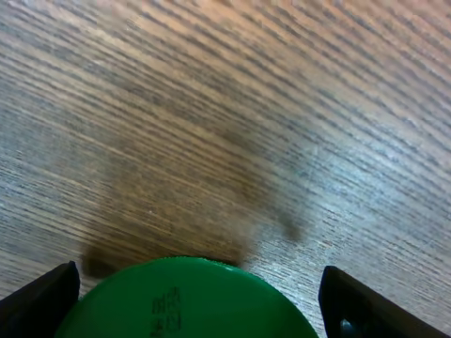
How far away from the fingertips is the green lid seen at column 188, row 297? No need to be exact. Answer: approx. 1 centimetre
